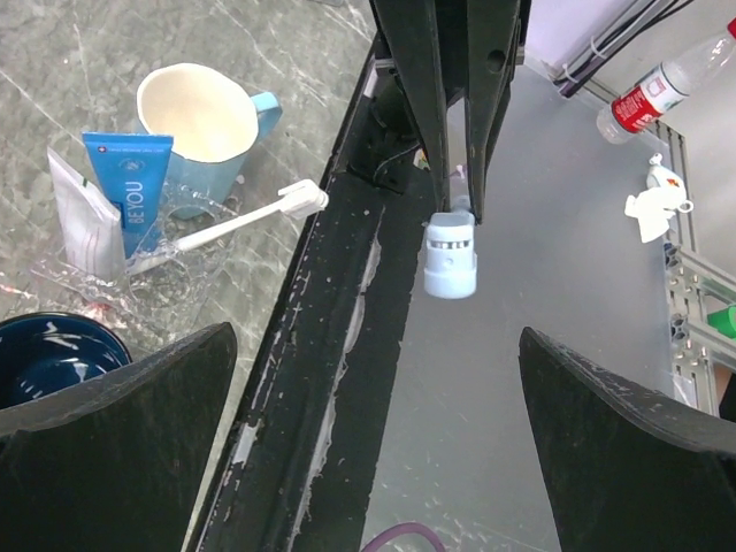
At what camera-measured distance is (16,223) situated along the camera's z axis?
392 mm

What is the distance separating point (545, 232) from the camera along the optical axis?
62.8cm

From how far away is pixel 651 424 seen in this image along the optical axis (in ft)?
0.243

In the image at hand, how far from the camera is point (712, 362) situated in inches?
26.76

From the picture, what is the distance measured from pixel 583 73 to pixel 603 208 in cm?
22.0

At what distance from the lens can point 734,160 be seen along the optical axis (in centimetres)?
95.7

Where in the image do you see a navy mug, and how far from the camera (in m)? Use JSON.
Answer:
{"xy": [25, 362], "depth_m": 0.325}

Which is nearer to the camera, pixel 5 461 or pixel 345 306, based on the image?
pixel 5 461

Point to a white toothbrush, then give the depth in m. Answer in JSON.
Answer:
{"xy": [220, 230], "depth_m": 0.355}

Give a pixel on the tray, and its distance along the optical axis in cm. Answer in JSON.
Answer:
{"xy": [47, 282], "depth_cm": 38.3}

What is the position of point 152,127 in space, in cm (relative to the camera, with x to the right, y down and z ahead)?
(-15.3, -10.6, 36.2)

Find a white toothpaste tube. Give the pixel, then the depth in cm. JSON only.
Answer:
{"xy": [83, 220], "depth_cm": 28.1}

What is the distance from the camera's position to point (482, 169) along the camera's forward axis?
23.3cm

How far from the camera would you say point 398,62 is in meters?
0.211

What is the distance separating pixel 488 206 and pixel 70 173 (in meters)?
0.457

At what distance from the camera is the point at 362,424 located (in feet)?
1.421

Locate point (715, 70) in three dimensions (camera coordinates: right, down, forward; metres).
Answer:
(0.478, -0.282, 0.650)

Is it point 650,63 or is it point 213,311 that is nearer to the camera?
point 213,311

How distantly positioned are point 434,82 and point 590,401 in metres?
0.164

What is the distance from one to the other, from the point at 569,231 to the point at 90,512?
653 mm

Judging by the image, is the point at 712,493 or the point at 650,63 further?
the point at 650,63

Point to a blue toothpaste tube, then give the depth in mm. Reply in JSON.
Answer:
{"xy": [129, 173], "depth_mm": 307}
